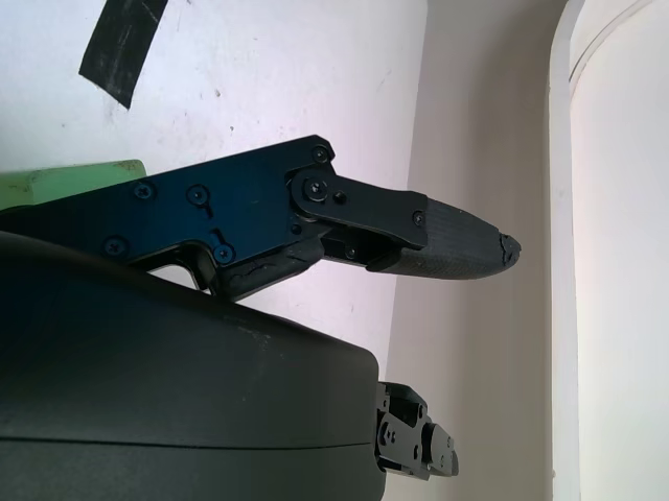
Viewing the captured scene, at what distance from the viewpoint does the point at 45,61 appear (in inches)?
7.11

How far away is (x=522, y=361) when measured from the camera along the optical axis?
0.72 metres

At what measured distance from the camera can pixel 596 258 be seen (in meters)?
0.76

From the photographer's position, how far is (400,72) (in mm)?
759

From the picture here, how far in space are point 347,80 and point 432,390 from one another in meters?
0.54

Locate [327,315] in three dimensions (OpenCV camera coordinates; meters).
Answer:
(-0.019, 0.076, 0.486)

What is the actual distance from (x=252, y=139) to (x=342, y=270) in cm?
23.7

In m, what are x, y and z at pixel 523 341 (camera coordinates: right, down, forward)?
(0.318, 0.160, 0.724)

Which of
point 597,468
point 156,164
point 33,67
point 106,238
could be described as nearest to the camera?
point 106,238

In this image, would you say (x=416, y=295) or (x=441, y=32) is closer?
(x=416, y=295)

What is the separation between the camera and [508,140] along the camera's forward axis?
83.9 centimetres

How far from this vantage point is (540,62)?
85.6cm

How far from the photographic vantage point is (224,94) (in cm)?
29.5

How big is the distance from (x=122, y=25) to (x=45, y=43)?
4.7 centimetres

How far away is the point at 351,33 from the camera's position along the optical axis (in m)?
0.52

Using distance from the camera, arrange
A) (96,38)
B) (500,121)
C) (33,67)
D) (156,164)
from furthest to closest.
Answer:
(500,121), (156,164), (96,38), (33,67)

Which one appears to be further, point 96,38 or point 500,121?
point 500,121

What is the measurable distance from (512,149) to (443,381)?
0.48 meters

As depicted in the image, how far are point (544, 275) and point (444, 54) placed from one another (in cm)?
53.6

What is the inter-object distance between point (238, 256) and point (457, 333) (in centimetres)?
73.0

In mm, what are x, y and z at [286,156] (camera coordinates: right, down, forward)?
(-13, -21, 91)

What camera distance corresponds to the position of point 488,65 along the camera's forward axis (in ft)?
2.91

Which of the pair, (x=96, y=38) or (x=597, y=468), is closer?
(x=96, y=38)
